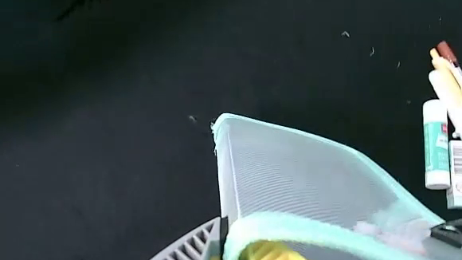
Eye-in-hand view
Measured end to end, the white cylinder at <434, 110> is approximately 91 mm.
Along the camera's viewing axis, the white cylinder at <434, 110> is 354 mm out.
